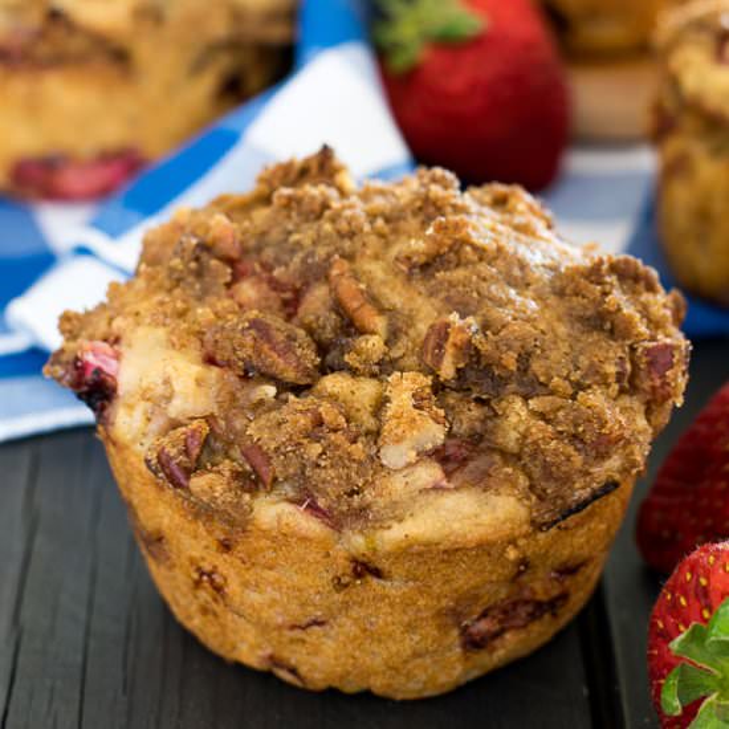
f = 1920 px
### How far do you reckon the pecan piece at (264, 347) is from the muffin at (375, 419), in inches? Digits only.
0.7

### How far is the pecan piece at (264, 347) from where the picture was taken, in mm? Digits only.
240

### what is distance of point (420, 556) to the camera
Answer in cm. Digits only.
23.6

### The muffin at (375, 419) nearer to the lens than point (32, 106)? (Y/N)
Y

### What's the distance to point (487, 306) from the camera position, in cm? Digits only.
24.3

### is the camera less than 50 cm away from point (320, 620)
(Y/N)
Y

